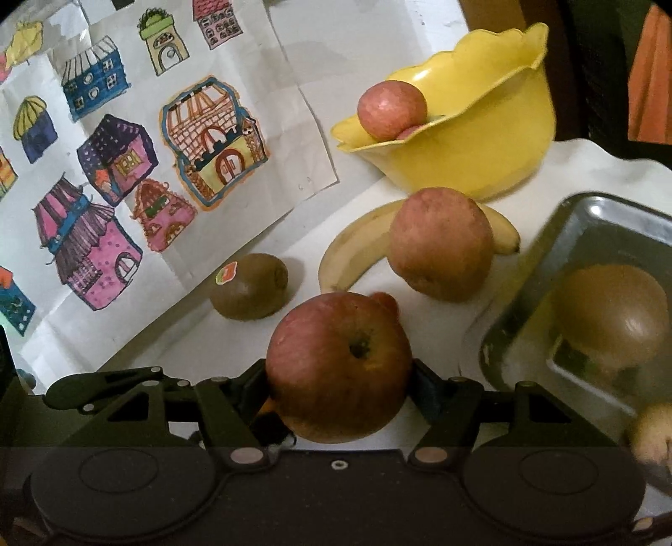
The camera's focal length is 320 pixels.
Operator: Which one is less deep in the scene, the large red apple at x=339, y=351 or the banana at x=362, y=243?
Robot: the large red apple
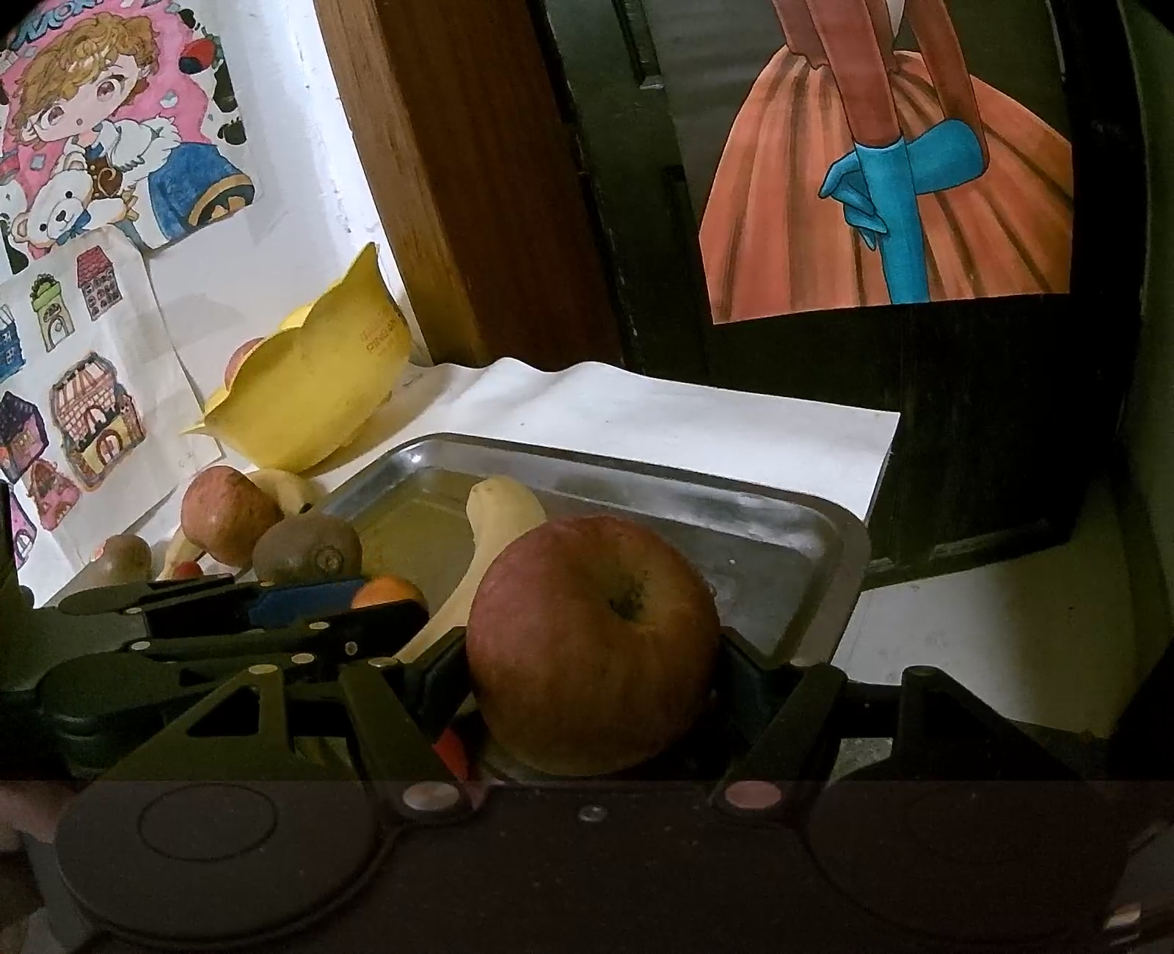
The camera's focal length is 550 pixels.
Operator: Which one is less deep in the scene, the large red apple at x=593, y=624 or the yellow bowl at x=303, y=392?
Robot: the large red apple
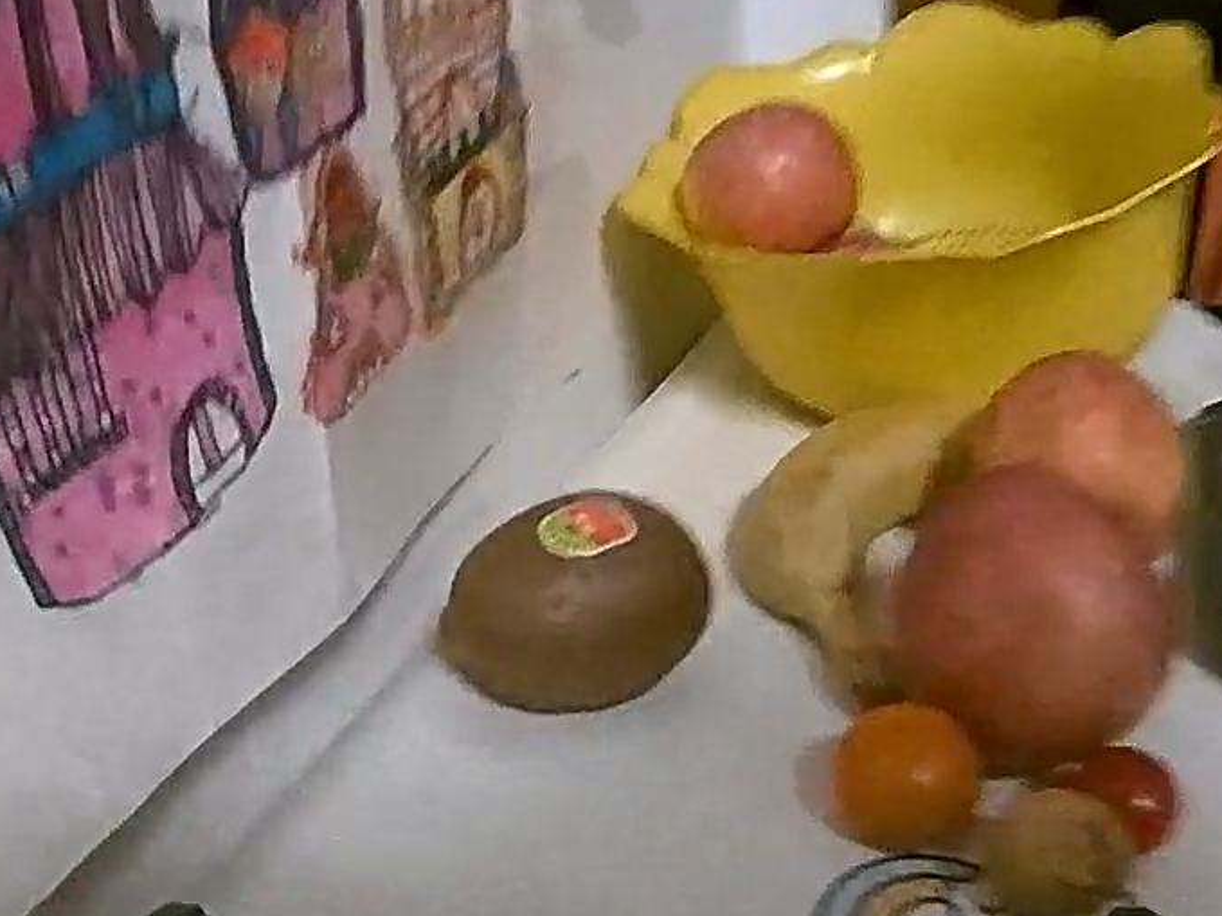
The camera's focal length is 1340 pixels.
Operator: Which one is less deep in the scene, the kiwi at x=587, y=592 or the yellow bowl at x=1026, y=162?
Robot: the kiwi
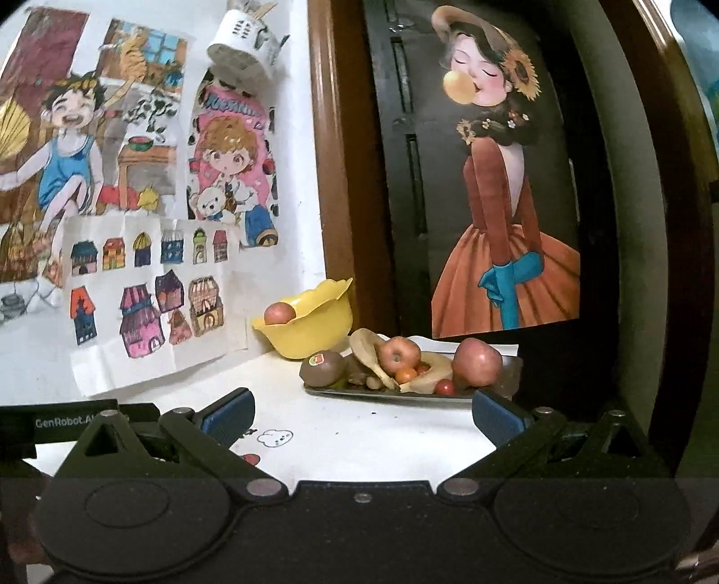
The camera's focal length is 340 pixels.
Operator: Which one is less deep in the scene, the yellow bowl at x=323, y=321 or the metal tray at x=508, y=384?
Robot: the metal tray
